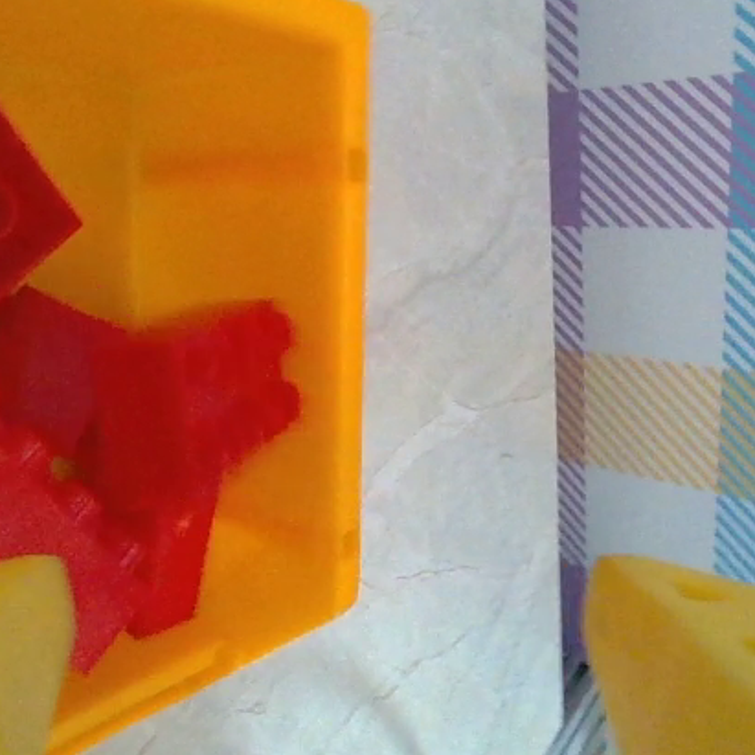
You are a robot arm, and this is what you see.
How much approach distance remains between the fingertips and the yellow-orange rectangular plastic bin at pixel (296, 116)? [centimeters] Use a full sentence.
Answer: Depth-wise, along the approach, the yellow-orange rectangular plastic bin at pixel (296, 116) lies in front of the fingers by 9.4 cm.
Give me the side offset to the yellow-orange rectangular plastic bin at pixel (296, 116), measured from the fingertips. [centimeters] Use a full sentence.
Answer: The off-center distance of the yellow-orange rectangular plastic bin at pixel (296, 116) from the gripper centerline is 0.6 cm to the left.
Quick one: in the hand's frame, is the yellow-orange rectangular plastic bin at pixel (296, 116) up or down from the tool line, and how far? [centimeters] Use a full sentence.
Answer: In the eye-in-hand camera, the up/down gap between the gripper's aim and the yellow-orange rectangular plastic bin at pixel (296, 116) is 4.3 cm up.
